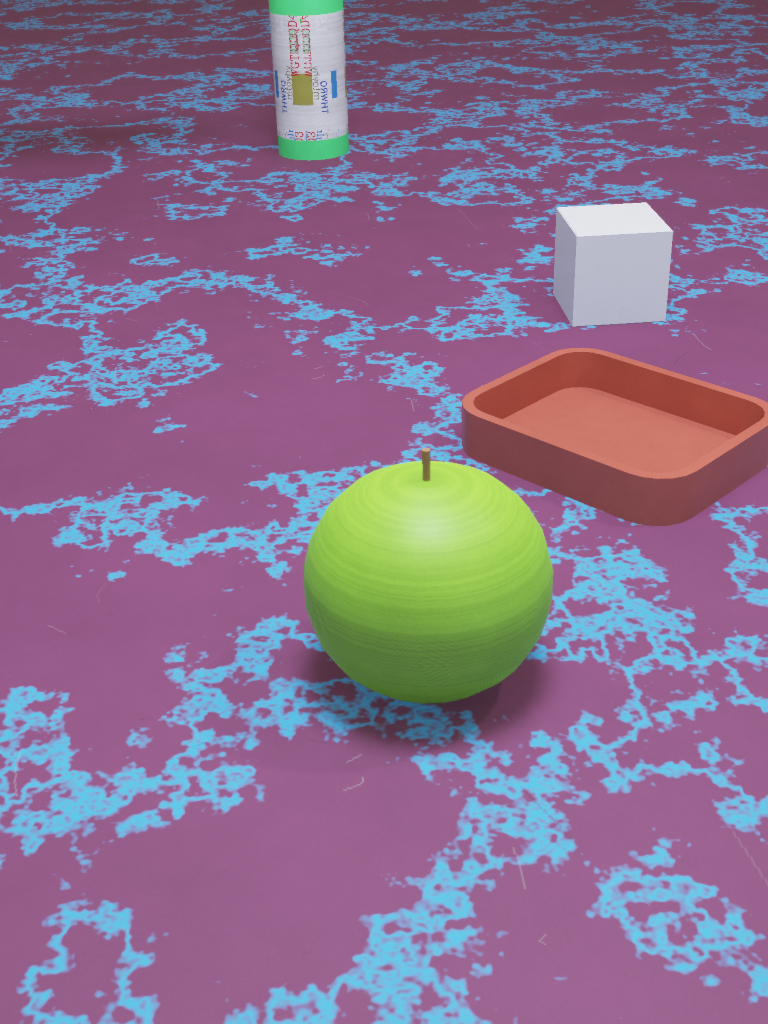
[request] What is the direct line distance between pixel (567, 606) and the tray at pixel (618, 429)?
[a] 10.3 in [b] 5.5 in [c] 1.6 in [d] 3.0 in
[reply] b
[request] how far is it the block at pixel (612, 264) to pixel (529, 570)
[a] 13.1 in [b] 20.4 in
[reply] a
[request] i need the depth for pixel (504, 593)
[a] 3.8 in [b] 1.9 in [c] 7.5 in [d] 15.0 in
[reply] d
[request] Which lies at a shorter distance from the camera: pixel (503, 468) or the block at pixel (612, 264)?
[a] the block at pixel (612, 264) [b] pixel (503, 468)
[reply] b
